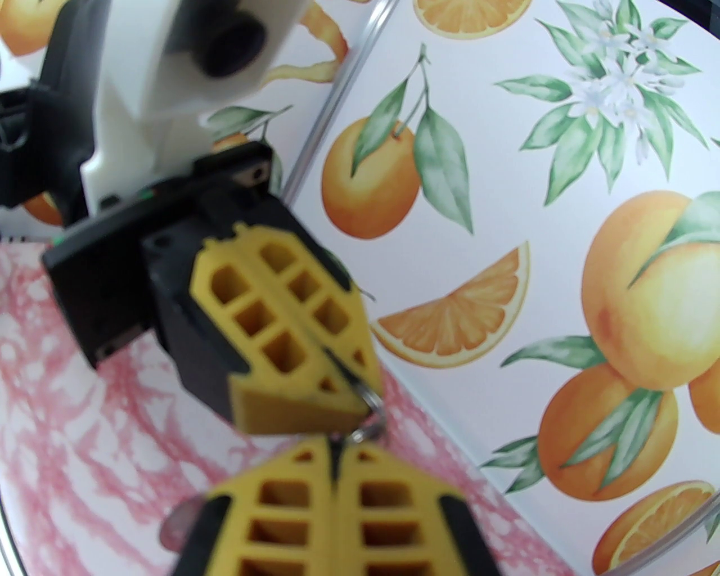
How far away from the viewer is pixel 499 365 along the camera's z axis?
591 millimetres

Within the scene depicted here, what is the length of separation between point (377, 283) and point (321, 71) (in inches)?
19.56

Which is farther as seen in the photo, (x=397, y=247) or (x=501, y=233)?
(x=397, y=247)

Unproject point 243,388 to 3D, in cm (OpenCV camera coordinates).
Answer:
(-2.3, 2.8, 8.5)

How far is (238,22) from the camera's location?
6.5 centimetres

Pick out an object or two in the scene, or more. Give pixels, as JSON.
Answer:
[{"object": "linked small ring", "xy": [373, 416]}]

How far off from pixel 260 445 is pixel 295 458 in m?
0.438

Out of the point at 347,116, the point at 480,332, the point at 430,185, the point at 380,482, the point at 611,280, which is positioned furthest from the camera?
the point at 347,116

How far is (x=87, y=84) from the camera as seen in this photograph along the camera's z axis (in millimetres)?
114

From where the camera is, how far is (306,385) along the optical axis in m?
0.092

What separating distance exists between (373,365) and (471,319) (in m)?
0.579

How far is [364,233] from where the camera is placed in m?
0.803

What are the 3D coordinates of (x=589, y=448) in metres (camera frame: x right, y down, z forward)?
(0.421, 0.296, 0.456)

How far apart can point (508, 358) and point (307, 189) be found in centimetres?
61.1

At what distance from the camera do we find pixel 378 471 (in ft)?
0.221

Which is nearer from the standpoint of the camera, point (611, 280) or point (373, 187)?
point (611, 280)

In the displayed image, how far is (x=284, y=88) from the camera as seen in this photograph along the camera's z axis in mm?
751

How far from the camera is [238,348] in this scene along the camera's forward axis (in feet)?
0.292
